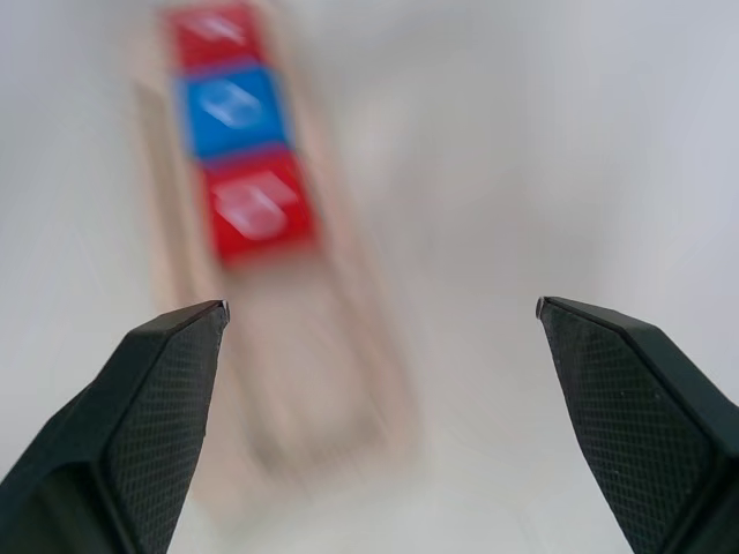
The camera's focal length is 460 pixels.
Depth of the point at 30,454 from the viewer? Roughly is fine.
about 6 cm

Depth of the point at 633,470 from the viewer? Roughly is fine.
about 7 cm

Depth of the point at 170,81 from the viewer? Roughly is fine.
about 15 cm

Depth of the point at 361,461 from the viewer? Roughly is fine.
about 14 cm

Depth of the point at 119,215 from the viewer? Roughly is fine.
about 15 cm

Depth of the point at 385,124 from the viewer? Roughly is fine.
about 17 cm

